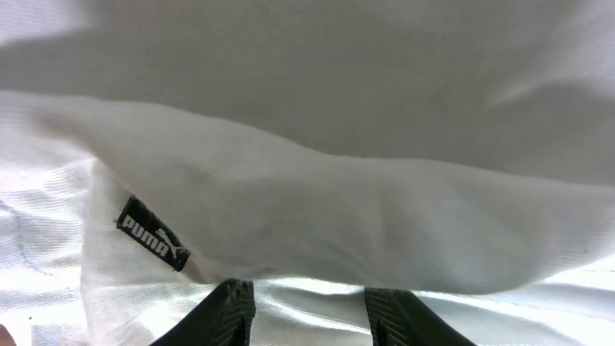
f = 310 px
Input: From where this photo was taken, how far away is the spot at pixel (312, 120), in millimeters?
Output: About 91 millimeters from the camera.
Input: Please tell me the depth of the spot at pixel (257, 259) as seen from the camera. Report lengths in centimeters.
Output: Its depth is about 9.8 centimeters.
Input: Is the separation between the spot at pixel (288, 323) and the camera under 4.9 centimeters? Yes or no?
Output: No
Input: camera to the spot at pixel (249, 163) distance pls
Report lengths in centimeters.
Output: It's about 9.1 centimeters away.
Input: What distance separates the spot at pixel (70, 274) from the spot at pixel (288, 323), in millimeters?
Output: About 79 millimeters, straight-line.
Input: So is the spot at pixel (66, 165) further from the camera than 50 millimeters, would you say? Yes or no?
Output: Yes
